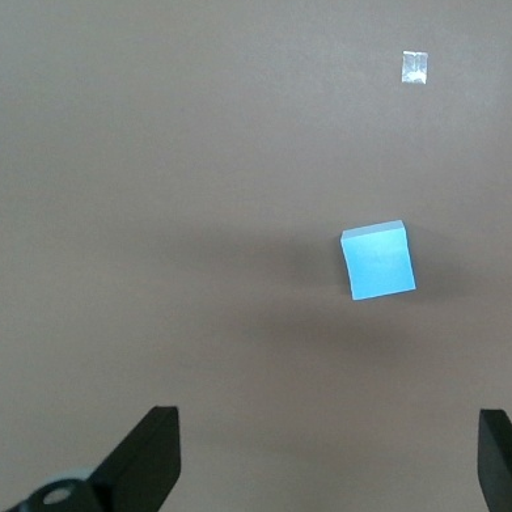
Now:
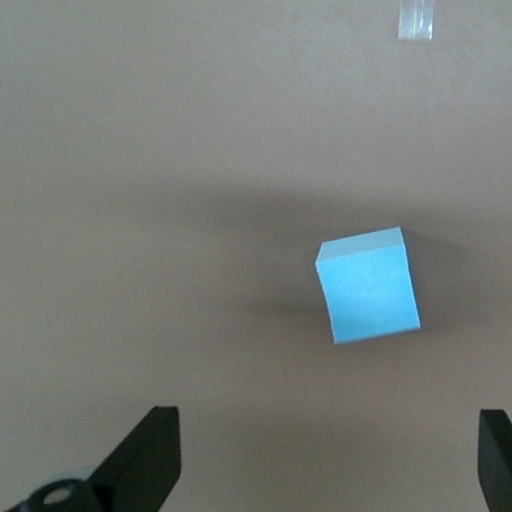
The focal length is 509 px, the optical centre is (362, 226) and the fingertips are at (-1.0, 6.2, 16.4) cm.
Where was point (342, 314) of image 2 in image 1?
[359, 278]
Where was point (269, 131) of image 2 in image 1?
[305, 148]
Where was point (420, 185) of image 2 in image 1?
[418, 189]
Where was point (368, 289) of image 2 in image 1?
[378, 260]
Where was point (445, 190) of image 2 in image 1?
[436, 193]
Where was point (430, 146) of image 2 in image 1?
[424, 160]
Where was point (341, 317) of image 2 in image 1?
[358, 280]
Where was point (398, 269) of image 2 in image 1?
[400, 246]
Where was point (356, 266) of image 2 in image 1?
[370, 243]
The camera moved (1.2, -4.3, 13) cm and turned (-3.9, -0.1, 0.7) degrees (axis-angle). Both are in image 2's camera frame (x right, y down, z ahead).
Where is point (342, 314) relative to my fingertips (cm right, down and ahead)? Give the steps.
In image 1: (359, 278)
Lens distortion: small
Without the rotation = (359, 278) rotated by (3.9, 0.1, -0.7) degrees = (360, 243)
Shift in y = 243 − 314 = -71 px
Pixels from centre = 243 − 226 = 17 px
Depth = (focal length × move down − pixels from centre × move ahead) / shift = (509 × (-4.3) − 17 × 13) / (-71) = (-2188.7 − 221) / (-71) = -2409.7 / (-71) = 33.9 cm
Right of the camera = (x − centre x) × depth / focal length = (342 − 362) × 33.9 / 509 = -1.3 cm
Down from the camera = (y − centre y) × depth / focal length = (314 − 226) × 33.9 / 509 = 5.9 cm
From the fingertips = (right, down, depth) − fingertips = (-1.3, 5.9, 33.9) − (-1.0, 6.2, 16.4) = (-0.3, -0.3, 17.5) cm
If I closed now, would that point be between the fingertips? no
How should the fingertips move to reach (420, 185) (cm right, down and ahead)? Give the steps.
In image 1: (418, 189)
Lens distortion: small
Without the rotation = (418, 189) rotated by (3.9, 0.1, -0.7) degrees = (419, 153)
Shift in y = 153 − 185 = -32 px
Pixels from centre = 153 − 226 = -73 px
Depth = (focal length × move down − pixels from centre × move ahead) / shift = (509 × (-4.3) − (-73) × 13) / (-32) = (-2188.7 − (-949)) / (-32) = -1239.7 / (-32) = 38.7 cm
Right of the camera = (x − centre x) × depth / focal length = (420 − 362) × 38.7 / 509 = 4.4 cm
Down from the camera = (y − centre y) × depth / focal length = (185 − 226) × 38.7 / 509 = -3.1 cm
From the fingertips = (right, down, depth) − fingertips = (4.4, -3.1, 38.7) − (-1.0, 6.2, 16.4) = (5.4, -9.3, 22.3) cm
If I closed now, would that point be between the fingertips? no
